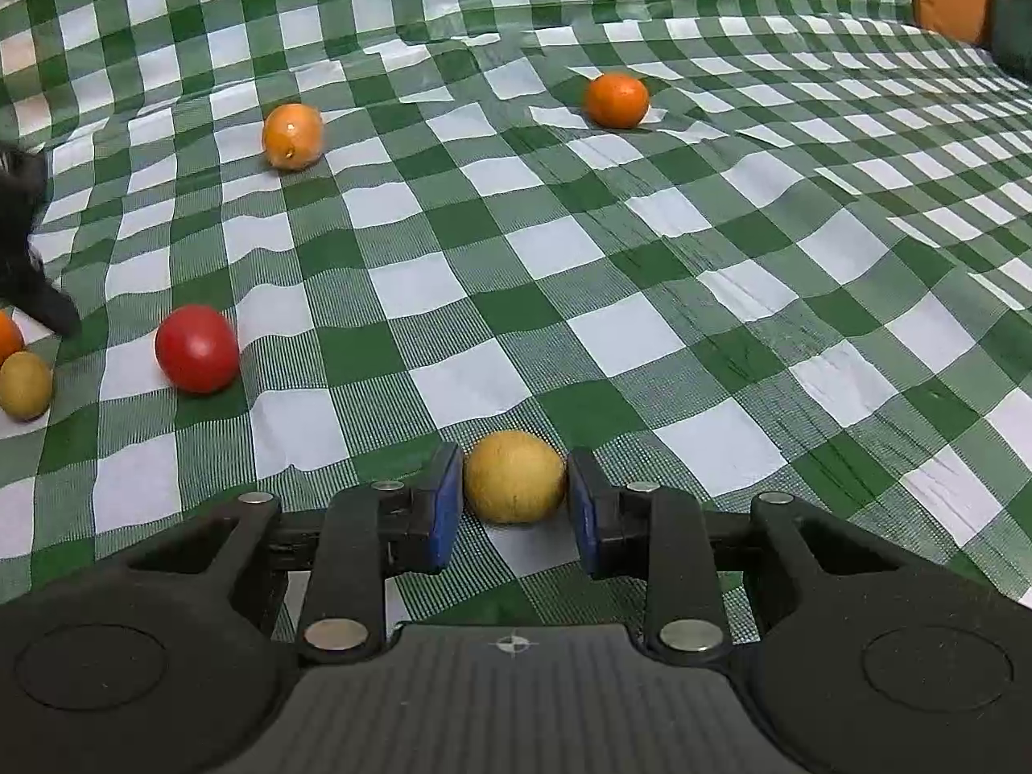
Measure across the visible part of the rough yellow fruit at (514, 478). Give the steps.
Real span ≈ 2.2 cm
Edges: (514, 430), (514, 523)
Apparent span = 523 − 430 = 93 px
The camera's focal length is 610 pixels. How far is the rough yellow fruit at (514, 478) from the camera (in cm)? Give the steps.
Distance from the camera = focal length × real span ÷ apparent span = 610 × 2.2 ÷ 93 = 14.4 cm
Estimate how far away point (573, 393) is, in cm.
19.0
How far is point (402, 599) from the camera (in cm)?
13.6
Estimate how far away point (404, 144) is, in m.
0.32
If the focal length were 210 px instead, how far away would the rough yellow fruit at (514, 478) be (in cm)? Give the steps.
Distance from the camera = focal length × real span ÷ apparent span = 210 × 2.2 ÷ 93 = 5.0 cm
